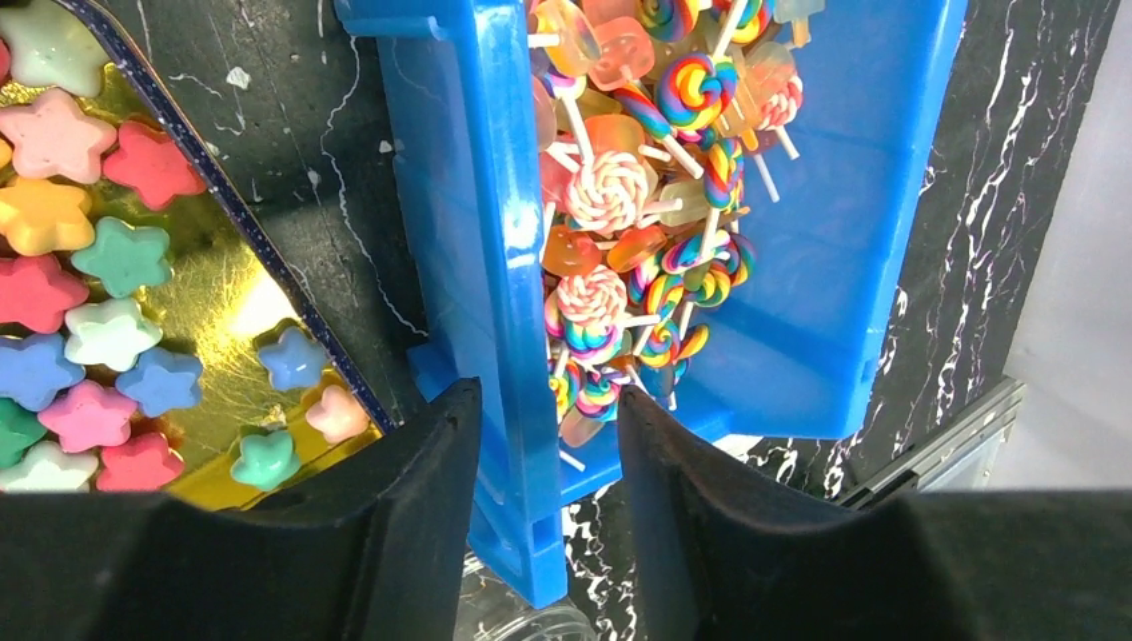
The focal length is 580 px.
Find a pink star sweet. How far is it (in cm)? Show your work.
Position in the image: (60, 139)
Endpoints: (53, 175), (62, 90)
Size in the image = sqrt((62 - 53)**2 + (175 - 90)**2) = 85 px
Actual size ~ 2.2 cm
Distance = focal length * actual size / size in the image = 580 * 2.2 / 85 = 15.0 cm
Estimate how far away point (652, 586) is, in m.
0.091
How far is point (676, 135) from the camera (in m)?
0.188
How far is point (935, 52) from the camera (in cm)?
16.4
